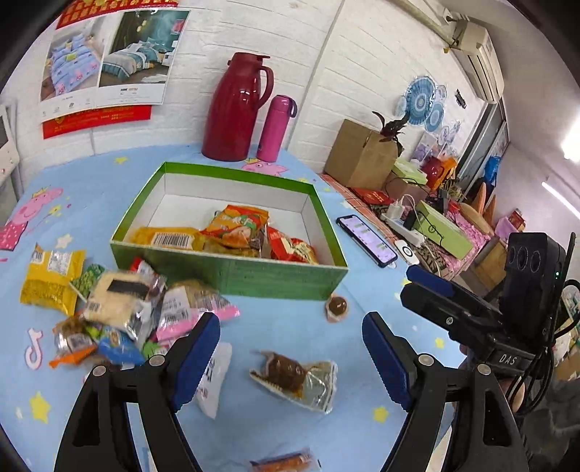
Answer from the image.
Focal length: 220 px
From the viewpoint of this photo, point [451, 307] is 4.5 inches away.
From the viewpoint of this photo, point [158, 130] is 18.6 inches away.
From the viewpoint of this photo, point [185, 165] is 12.9 inches away.
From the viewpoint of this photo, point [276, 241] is 11.4 inches away.
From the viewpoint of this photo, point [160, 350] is 6.4 inches away.
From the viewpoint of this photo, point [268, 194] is 15.7 inches away.
